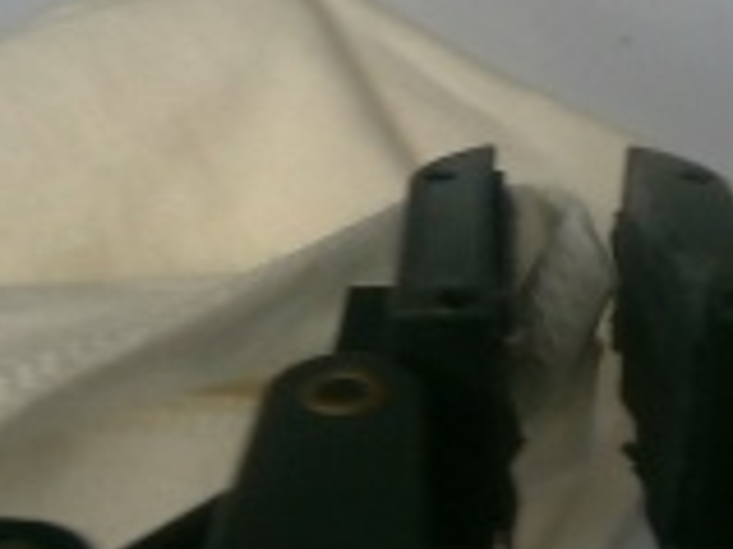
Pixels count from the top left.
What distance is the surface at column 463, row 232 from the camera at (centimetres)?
8.7
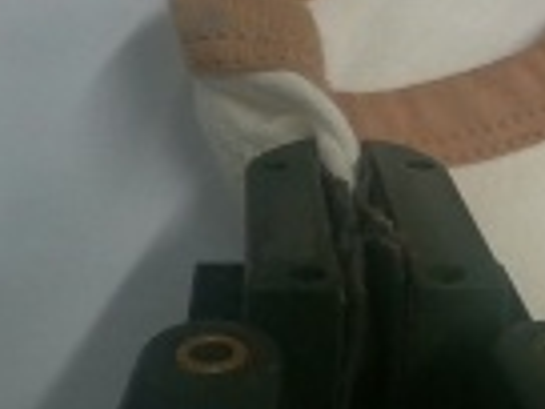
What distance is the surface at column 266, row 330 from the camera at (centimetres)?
7.8
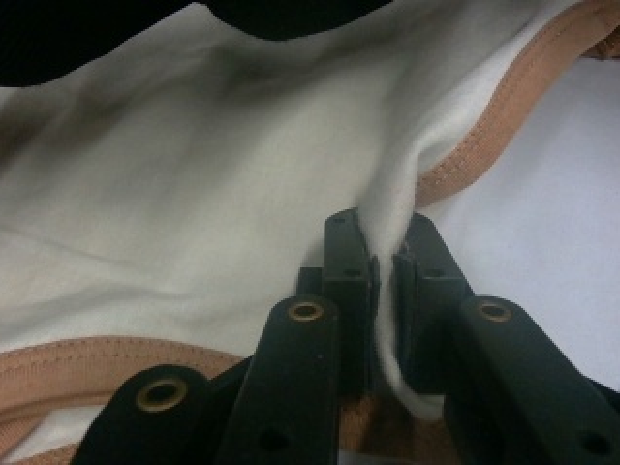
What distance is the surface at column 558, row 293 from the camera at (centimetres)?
10.2
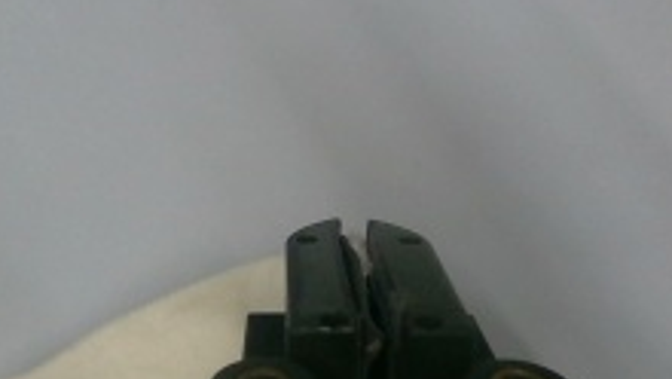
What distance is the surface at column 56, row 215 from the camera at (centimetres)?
14.8
